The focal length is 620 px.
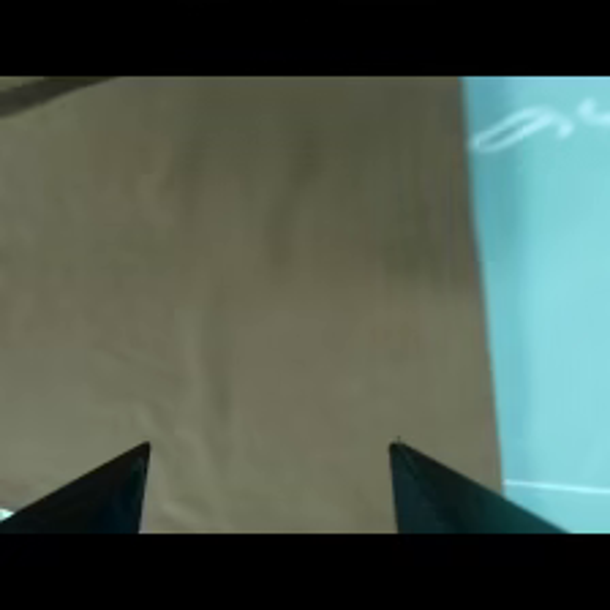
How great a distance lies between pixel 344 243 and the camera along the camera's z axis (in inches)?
7.83

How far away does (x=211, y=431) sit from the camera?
26.2 cm

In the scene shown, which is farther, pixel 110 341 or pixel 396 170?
pixel 110 341

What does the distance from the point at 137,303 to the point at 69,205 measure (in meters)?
0.048

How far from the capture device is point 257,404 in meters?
0.244

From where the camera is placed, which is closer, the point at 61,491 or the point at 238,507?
the point at 61,491

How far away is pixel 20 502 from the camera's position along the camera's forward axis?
354mm

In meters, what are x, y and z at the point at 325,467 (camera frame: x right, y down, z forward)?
(0.023, 0.049, 0.240)

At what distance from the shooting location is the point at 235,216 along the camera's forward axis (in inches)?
8.46

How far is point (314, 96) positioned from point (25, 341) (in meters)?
0.186

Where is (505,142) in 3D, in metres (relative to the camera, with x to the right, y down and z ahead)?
(0.064, -0.052, 0.167)

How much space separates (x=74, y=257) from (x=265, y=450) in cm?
11.3

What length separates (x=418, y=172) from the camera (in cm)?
18.0

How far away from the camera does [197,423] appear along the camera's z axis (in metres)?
0.265

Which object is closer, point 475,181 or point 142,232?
point 475,181

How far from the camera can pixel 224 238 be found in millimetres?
220

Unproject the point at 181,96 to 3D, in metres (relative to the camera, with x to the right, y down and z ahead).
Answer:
(-0.028, -0.081, 0.208)

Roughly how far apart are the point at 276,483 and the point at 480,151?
0.491ft

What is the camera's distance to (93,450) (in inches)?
12.09

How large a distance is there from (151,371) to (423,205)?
5.42 inches

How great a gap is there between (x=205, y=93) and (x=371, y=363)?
104 millimetres
